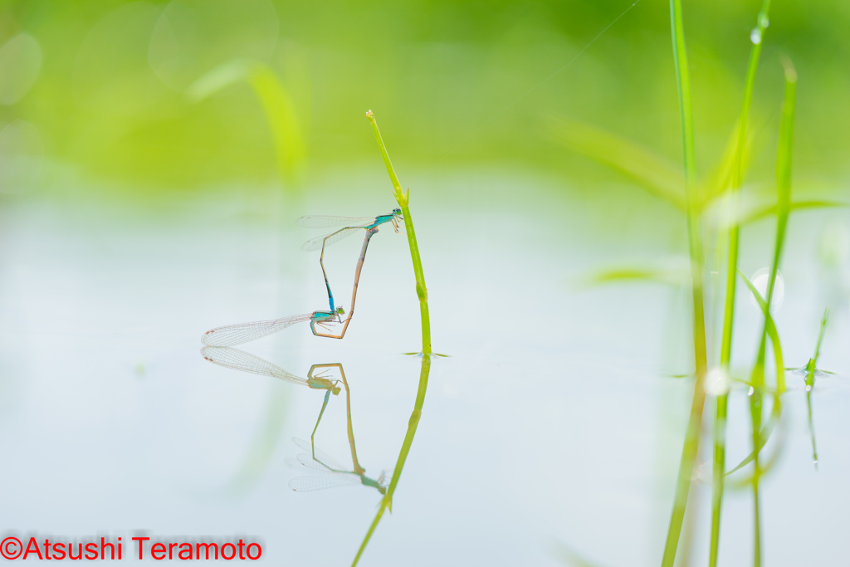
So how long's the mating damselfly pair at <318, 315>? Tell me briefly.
The estimate for the length of the mating damselfly pair at <318, 315> is 3.5 centimeters.
